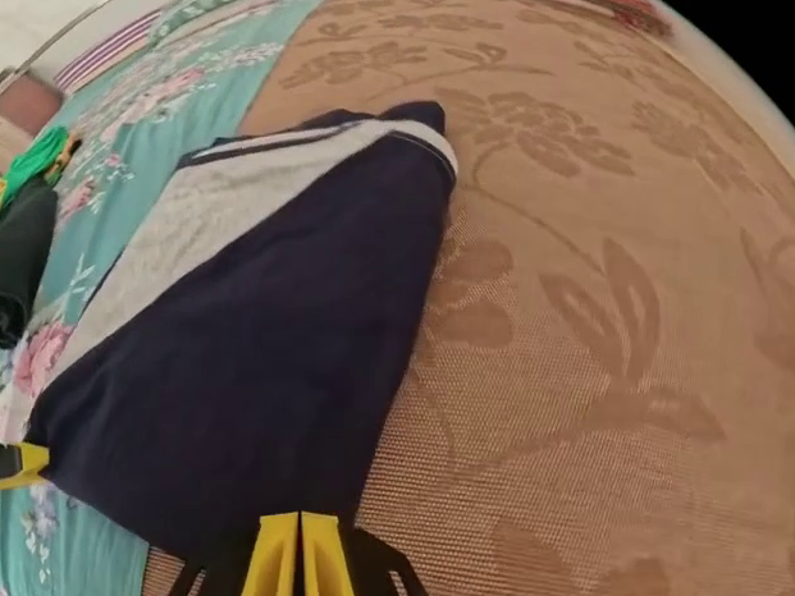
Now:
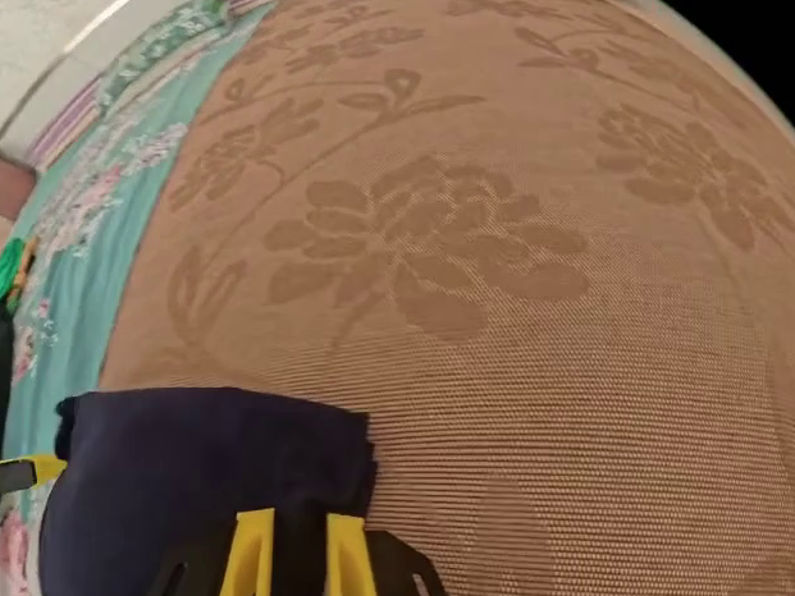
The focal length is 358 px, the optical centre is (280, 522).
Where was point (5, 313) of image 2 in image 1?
[44, 182]
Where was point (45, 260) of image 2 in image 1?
[104, 136]
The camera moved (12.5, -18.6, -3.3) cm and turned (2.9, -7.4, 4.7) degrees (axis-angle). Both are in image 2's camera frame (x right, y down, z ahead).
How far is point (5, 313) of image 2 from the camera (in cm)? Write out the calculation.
In image 1: (44, 182)
Lens distortion: too large to triangulate
Depth ≈ 56.5 cm
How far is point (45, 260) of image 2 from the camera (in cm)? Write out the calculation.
In image 1: (104, 136)
Lens distortion: too large to triangulate
Depth ≈ 52.2 cm
